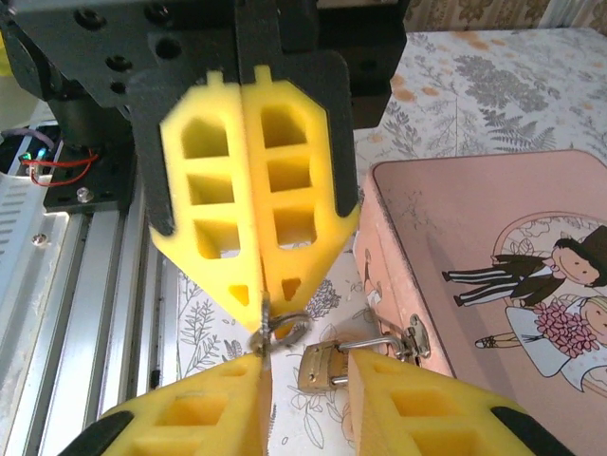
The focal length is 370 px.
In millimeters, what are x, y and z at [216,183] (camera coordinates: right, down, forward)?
(-22, -11, 91)

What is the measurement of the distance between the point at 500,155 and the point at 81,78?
260 millimetres

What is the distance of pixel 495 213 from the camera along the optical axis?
228 millimetres

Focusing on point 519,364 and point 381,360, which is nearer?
point 381,360

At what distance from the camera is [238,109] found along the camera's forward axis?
0.280 ft

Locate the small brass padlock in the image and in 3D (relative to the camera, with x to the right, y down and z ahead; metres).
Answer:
(321,366), at (0.009, 0.085, 0.227)

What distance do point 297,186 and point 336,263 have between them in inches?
8.26

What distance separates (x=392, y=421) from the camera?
0.061 m

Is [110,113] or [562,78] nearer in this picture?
[110,113]

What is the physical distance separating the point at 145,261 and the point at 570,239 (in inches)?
11.85

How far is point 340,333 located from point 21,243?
0.266 metres

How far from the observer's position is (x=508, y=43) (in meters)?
0.597

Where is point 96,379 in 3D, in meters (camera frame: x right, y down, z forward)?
(-0.136, 0.098, 0.237)

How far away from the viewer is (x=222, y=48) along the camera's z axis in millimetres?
87

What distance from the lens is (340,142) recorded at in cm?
8.8

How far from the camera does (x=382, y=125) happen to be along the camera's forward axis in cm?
42.8

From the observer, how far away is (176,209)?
0.284 ft

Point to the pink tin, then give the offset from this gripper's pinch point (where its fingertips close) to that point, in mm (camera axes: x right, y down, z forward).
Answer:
(473,218), offset (101, -41, 132)

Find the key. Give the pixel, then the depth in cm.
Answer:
(263,328), 8.9 cm

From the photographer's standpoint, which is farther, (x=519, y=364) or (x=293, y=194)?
(x=519, y=364)
